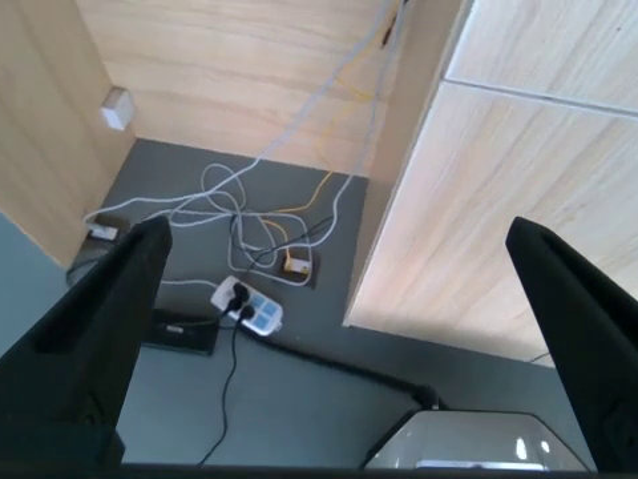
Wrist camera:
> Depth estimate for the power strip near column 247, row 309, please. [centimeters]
roughly 104.0 centimetres
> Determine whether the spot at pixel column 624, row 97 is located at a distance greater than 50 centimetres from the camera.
no
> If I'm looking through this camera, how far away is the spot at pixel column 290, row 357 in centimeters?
roughly 102.4 centimetres
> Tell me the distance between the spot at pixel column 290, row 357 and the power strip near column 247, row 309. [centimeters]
roughly 14.7 centimetres
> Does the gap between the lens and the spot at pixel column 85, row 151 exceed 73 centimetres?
yes
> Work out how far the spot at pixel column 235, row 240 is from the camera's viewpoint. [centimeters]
roughly 112.4 centimetres
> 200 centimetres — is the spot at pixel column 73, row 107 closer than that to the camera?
yes
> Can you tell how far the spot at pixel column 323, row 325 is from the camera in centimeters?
roughly 105.8 centimetres
